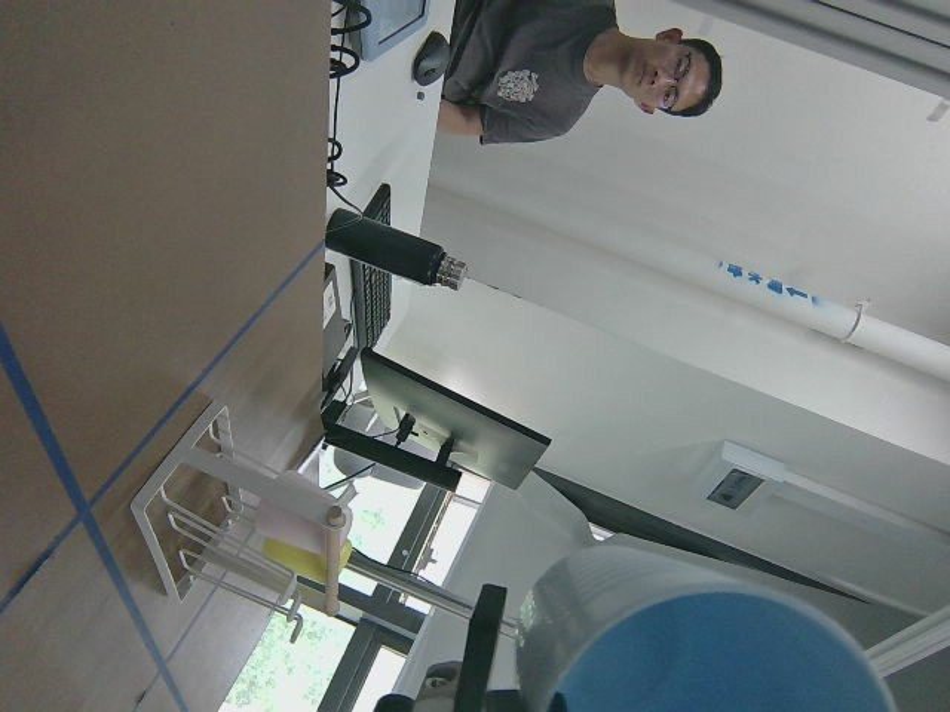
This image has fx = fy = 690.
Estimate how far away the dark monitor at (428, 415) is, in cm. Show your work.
True size ~ 30.9 cm
Edge pixels: (366, 384), (531, 466)
Size in pixels = sqrt((531 - 366)**2 + (466 - 384)**2) = 184 px
Distance = focal length * true size / size in pixels = 690 * 30.9 / 184 = 115.9 cm
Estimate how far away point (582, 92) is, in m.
1.744
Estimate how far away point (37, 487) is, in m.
0.477
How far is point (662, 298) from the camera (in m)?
2.551
